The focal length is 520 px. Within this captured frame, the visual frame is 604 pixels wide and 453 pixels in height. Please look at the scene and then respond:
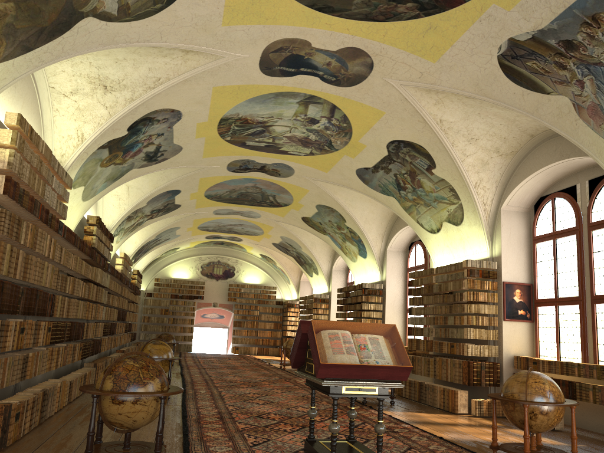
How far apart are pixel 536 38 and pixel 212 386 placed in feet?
41.0

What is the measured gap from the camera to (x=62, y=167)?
413 inches

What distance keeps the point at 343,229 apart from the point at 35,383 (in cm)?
1353

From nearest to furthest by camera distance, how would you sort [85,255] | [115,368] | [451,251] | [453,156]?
1. [115,368]
2. [453,156]
3. [85,255]
4. [451,251]

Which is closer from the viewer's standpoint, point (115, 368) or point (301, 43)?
point (115, 368)

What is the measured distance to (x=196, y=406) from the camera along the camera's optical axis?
1177cm

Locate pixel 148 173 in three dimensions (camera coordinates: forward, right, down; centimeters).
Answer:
(1647, -482, -201)

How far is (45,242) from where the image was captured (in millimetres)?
9781

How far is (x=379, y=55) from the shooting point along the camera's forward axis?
10.7 m

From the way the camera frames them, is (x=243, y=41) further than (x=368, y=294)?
No

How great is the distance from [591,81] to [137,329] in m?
32.4

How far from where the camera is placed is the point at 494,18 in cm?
878

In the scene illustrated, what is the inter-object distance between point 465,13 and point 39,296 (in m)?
9.14

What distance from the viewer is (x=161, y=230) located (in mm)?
26924

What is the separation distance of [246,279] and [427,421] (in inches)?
1069

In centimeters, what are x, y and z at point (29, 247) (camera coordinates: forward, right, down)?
(882, -460, 18)

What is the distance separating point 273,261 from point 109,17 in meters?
29.0

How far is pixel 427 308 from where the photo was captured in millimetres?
15385

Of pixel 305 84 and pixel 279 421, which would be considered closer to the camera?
pixel 279 421

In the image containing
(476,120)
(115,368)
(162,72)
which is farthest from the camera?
(476,120)

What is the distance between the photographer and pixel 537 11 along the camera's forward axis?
8303mm

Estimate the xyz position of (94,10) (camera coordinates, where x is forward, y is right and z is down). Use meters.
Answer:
(7.66, -3.05, -3.31)

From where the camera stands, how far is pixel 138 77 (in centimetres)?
1085
